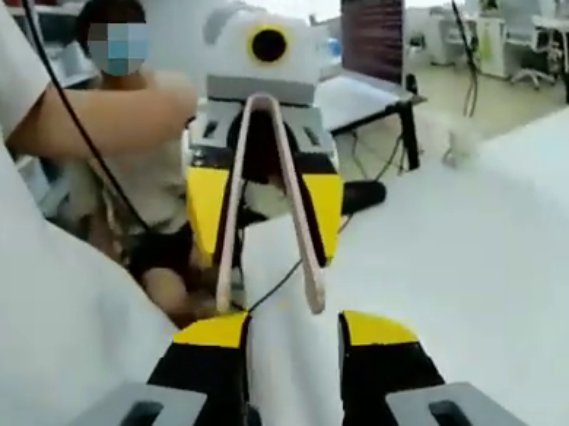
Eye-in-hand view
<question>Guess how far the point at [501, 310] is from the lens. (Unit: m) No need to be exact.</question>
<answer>Approx. 0.27 meters.</answer>
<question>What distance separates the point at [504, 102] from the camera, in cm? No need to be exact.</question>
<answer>Approx. 229 centimeters.</answer>
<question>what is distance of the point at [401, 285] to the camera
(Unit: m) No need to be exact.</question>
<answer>Approx. 0.35 meters.</answer>
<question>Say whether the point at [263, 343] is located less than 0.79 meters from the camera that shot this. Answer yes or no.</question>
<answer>Yes.</answer>
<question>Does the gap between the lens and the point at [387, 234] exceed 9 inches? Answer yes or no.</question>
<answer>Yes.</answer>
